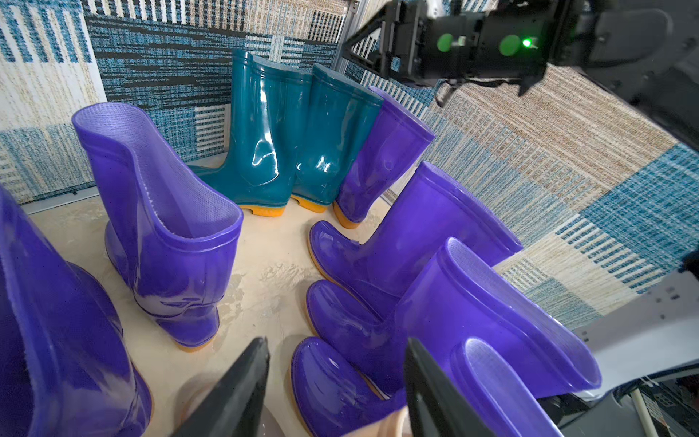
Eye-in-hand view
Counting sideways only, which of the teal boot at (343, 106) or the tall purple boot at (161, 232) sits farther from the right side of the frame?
the tall purple boot
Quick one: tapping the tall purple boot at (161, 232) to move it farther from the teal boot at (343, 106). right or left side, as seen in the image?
right
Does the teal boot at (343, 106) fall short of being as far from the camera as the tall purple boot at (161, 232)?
no
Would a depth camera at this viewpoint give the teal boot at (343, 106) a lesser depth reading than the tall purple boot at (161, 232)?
no
